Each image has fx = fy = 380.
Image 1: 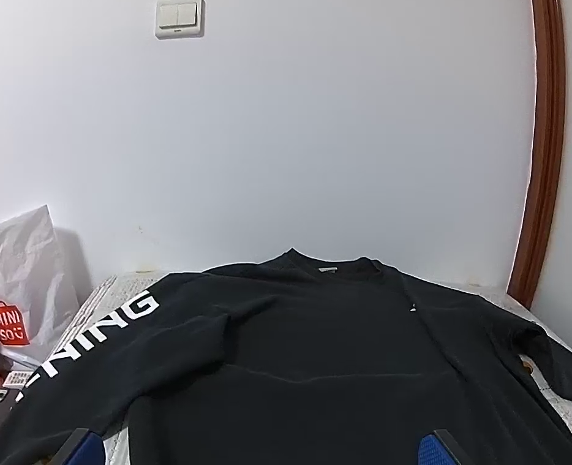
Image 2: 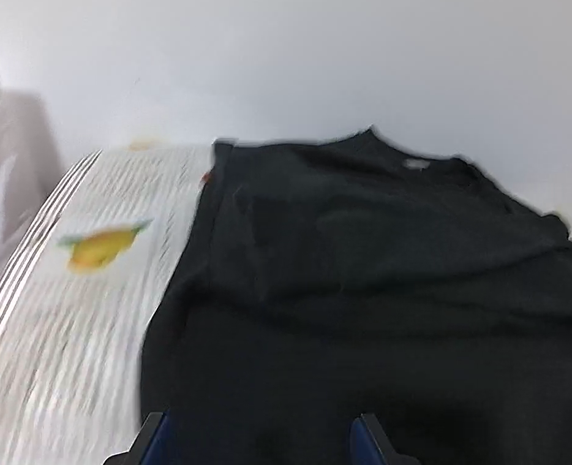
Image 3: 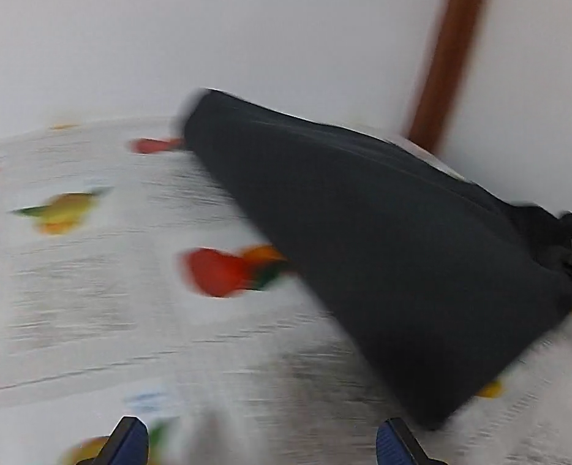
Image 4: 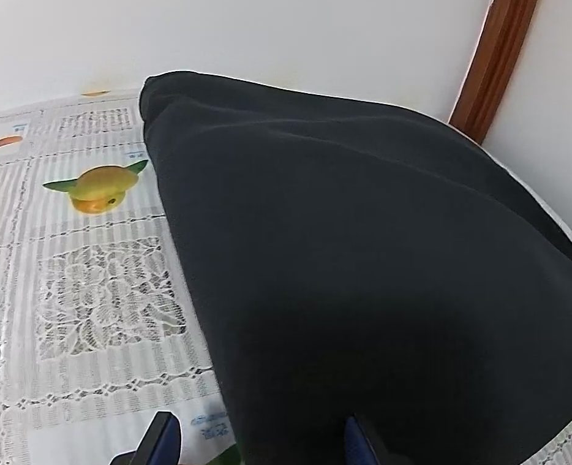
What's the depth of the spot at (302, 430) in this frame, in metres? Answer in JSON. {"estimate_m": 0.116}
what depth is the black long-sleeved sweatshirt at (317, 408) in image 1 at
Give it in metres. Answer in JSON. {"estimate_m": 0.379}
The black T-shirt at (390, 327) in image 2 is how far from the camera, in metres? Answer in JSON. {"estimate_m": 0.261}
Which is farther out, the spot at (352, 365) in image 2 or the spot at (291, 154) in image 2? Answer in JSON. {"estimate": "spot at (291, 154) in image 2"}
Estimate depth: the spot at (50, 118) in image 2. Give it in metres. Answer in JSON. {"estimate_m": 0.431}
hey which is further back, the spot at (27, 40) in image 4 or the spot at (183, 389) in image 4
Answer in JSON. {"estimate": "spot at (27, 40) in image 4"}
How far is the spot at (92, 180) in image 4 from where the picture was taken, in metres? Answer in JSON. {"estimate_m": 0.276}
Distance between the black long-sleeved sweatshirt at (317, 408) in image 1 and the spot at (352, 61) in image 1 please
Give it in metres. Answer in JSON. {"estimate_m": 0.599}
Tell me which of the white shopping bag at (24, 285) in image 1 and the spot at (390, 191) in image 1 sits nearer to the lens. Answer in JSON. {"estimate": "white shopping bag at (24, 285) in image 1"}
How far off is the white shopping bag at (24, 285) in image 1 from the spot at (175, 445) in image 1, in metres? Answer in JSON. {"estimate_m": 0.493}
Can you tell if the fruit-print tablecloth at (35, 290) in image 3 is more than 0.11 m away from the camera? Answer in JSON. {"estimate": true}
